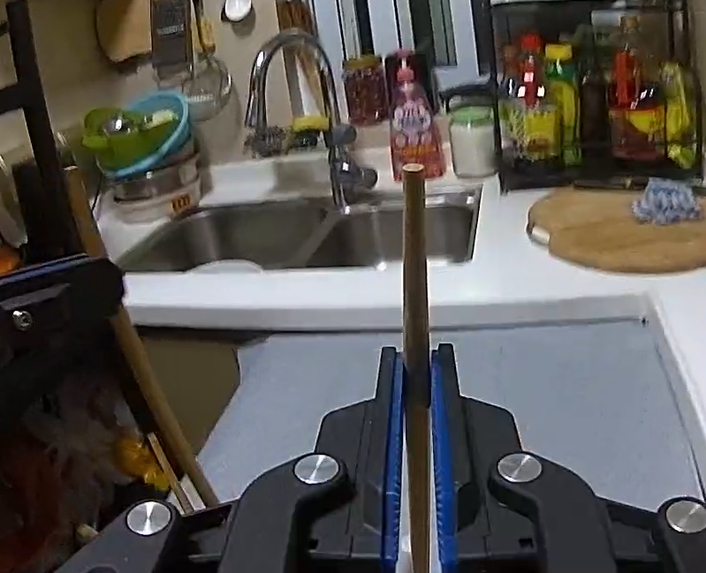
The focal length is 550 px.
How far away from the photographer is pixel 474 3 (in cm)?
106.5

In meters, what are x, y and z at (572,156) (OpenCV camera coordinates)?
(0.423, -0.249, 0.968)

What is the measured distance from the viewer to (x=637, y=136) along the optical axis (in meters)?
0.870

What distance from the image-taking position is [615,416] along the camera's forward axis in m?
0.483

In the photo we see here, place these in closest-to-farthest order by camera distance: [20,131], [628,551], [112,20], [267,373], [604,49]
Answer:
[628,551] → [267,373] → [604,49] → [20,131] → [112,20]

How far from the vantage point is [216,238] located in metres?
1.249

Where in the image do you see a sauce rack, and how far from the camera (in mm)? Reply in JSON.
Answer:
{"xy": [591, 96], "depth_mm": 922}

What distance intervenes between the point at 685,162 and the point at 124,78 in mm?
1348

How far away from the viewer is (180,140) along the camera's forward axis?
114.8cm

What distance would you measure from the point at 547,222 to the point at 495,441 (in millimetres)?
755

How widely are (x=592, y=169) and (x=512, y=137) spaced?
0.168 m

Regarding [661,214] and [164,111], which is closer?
[661,214]

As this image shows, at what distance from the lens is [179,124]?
1.130 meters

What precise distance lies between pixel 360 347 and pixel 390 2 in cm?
85.5

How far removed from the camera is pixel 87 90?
1.210 meters

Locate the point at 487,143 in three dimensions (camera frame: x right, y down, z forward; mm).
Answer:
(271, -290, 1052)

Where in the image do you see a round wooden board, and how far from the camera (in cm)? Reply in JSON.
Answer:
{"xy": [635, 229], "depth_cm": 70.4}

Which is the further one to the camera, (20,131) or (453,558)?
(20,131)

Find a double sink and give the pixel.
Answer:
(309, 229)

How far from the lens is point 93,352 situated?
0.863 metres
